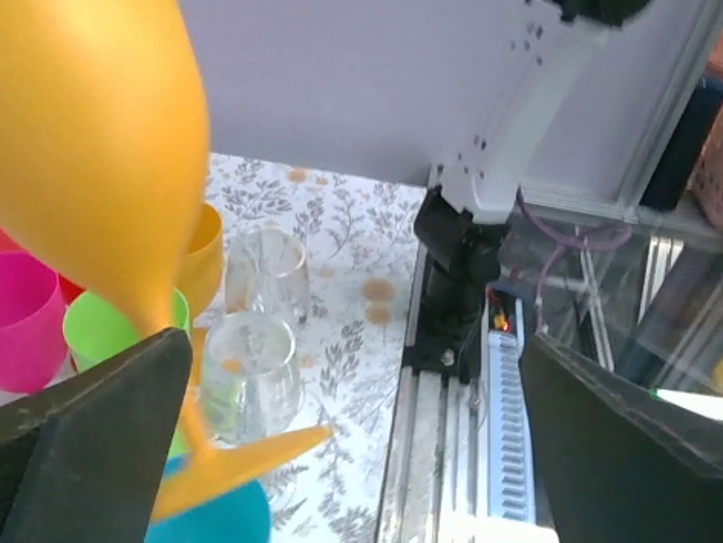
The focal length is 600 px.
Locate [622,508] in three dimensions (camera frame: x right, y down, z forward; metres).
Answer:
(0.040, 0.036, 0.091)

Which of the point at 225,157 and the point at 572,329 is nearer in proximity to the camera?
the point at 572,329

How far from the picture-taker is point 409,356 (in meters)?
0.62

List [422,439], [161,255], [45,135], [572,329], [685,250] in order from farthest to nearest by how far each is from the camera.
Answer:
1. [685,250]
2. [572,329]
3. [422,439]
4. [161,255]
5. [45,135]

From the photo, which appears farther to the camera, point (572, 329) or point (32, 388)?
point (572, 329)

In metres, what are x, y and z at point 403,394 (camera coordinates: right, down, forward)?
(0.041, 0.122, 0.589)

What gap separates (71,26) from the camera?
15.5 cm

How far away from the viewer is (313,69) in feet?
2.80

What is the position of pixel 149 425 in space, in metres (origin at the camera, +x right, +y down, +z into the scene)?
(-0.043, 0.031, 0.121)

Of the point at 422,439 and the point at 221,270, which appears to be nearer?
the point at 221,270

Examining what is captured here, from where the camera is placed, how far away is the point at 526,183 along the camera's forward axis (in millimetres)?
907

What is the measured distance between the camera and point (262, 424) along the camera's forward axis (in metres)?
0.42

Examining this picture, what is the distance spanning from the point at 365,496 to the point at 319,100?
58.5 centimetres

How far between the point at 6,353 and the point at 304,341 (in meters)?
0.29

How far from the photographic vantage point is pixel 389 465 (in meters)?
0.53

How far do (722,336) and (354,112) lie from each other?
0.57 meters

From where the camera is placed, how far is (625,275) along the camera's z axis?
0.77m

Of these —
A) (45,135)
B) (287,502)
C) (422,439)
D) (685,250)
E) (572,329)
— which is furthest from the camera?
(685,250)

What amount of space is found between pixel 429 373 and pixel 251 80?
1.713ft

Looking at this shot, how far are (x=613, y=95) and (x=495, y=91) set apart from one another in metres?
0.16

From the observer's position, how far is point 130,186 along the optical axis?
16.4 centimetres

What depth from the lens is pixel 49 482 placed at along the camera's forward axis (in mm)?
83
